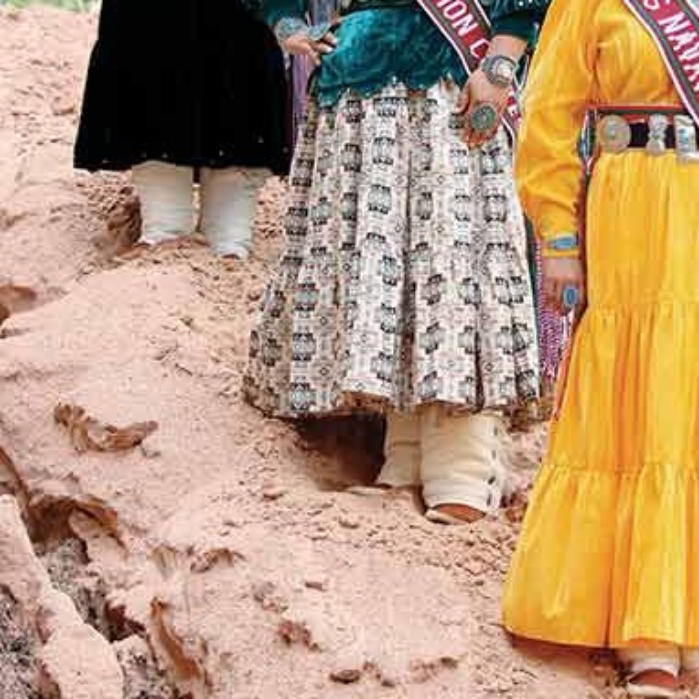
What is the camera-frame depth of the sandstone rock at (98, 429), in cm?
500.8
